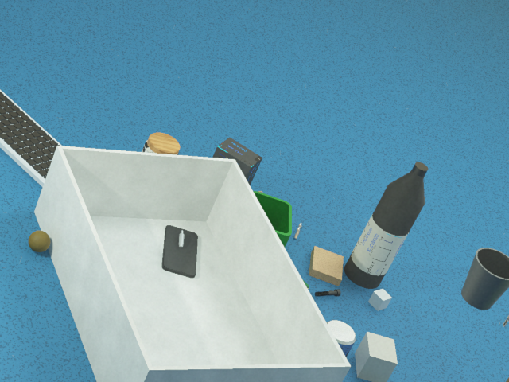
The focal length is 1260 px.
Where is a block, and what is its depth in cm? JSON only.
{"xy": [375, 358], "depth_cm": 249.5}
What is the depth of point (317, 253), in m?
2.783
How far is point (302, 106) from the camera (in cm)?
333.9
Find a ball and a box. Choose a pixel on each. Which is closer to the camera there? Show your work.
Ball: at (39, 241), depth ≈ 243.9 cm
Box: at (326, 266), depth ≈ 275.6 cm
Compare the depths: 243.9 < 275.6
Answer: ball
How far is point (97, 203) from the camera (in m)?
2.601
